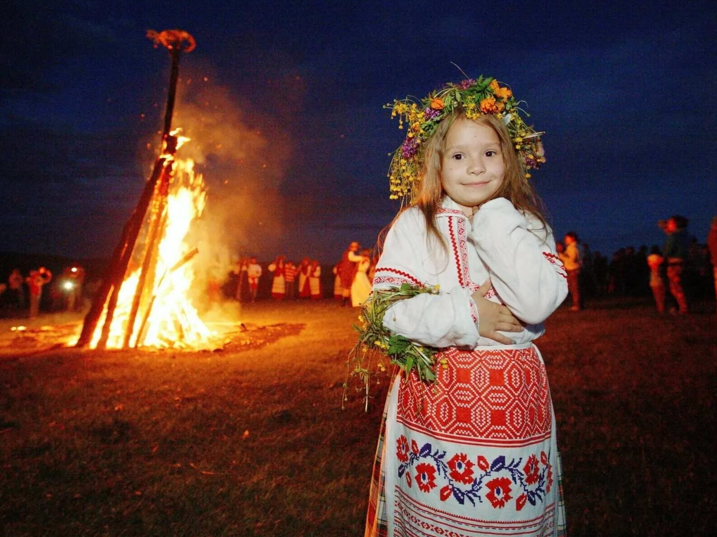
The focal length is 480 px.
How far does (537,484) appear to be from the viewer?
190 cm

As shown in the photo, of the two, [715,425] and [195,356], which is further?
[195,356]

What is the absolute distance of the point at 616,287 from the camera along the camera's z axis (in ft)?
78.8

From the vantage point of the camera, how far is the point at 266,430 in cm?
576

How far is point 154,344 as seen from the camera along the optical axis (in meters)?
10.7

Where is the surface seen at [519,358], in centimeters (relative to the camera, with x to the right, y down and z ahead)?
(66, 37, 197)

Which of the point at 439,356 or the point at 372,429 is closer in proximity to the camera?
the point at 439,356

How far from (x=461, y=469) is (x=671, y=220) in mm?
12231

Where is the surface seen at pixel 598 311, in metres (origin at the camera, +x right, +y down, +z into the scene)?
(7.55, 1.37, 15.21)

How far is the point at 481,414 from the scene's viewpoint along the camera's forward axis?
1.88 meters

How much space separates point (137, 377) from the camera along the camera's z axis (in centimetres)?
806

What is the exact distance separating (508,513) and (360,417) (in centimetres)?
446

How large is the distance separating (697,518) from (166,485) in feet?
14.5

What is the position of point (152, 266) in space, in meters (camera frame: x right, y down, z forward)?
(-4.72, -0.03, 10.82)

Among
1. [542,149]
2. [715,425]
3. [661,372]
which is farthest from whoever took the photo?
[661,372]

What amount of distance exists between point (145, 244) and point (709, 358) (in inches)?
440

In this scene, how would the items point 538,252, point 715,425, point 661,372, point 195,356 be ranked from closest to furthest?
point 538,252, point 715,425, point 661,372, point 195,356

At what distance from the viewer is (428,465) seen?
6.37 ft

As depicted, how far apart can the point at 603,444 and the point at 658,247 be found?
14.9m

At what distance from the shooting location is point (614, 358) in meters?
8.61

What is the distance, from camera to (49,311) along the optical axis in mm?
19924

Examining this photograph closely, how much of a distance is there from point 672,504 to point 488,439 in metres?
3.16

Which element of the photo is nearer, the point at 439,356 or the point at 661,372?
the point at 439,356
